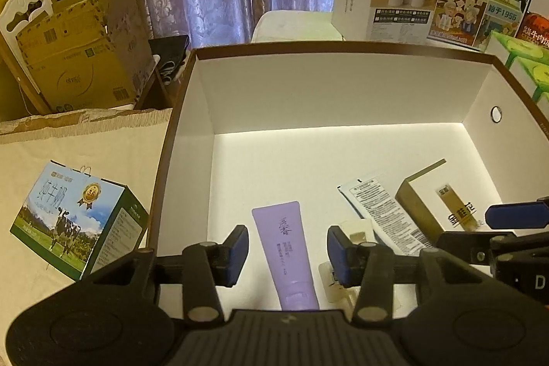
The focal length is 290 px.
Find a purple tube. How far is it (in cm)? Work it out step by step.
Location: (287, 252)
Edge pixels: (267, 262), (307, 254)
Apparent size = √((307 − 267)² + (262 − 254)²) = 41 px
Physical size ≈ 3.4 cm
Depth = focal length × physical size ÷ apparent size = 290 × 3.4 ÷ 41 = 24.0 cm
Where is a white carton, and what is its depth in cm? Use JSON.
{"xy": [386, 4], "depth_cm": 37.5}
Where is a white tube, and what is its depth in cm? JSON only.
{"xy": [386, 213], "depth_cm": 27.3}
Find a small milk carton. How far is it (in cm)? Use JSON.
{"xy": [76, 221], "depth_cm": 42.1}
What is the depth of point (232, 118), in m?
0.32
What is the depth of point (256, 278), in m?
0.24
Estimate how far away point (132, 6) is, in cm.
80.6
